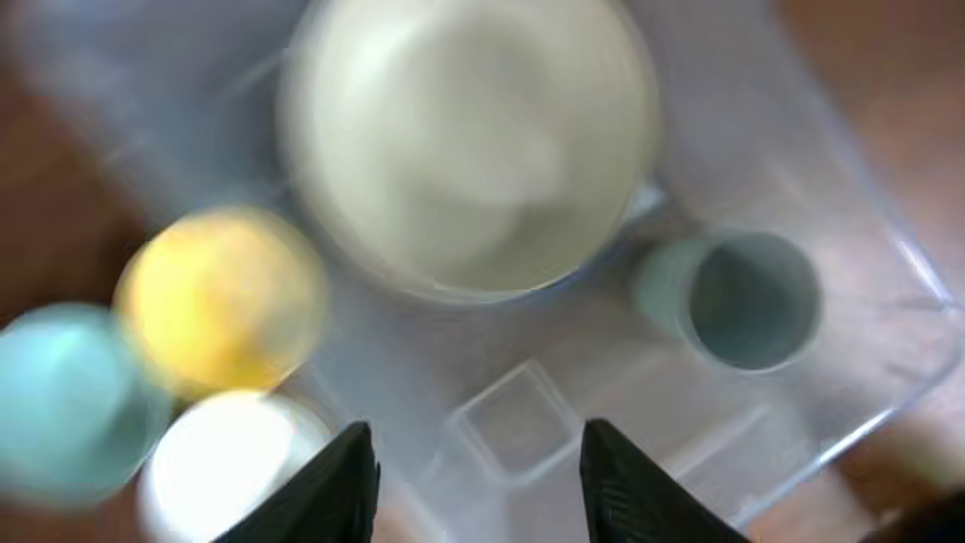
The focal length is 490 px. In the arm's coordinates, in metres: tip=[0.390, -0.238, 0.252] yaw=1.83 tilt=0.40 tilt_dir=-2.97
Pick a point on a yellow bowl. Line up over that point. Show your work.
Yellow bowl: at (223, 299)
Spot straight below the gripper: (470, 299)
Gap right in the picture ≈ -0.176 m
Gap up in the picture ≈ -0.001 m
Picture right, in the arm's axes = (cos(yaw), sin(yaw)) = (cos(1.83), sin(1.83)) = (-0.256, 0.967)
Picture up, in the arm's axes = (-sin(yaw), cos(yaw)) = (-0.967, -0.256)
Move = gap right · picture right + gap up · picture up = -0.176 · (-0.256, 0.967) + (-0.001) · (-0.967, -0.256) = (0.046, -0.170) m
Goal = tip + move = (0.390, -0.238) + (0.046, -0.170) = (0.436, -0.408) m
Length of the move = √(0.046² + (-0.170)²) = 0.176 m
Lined up before moving (within 0.02 m)? 0.176 ≥ 0.02, so no
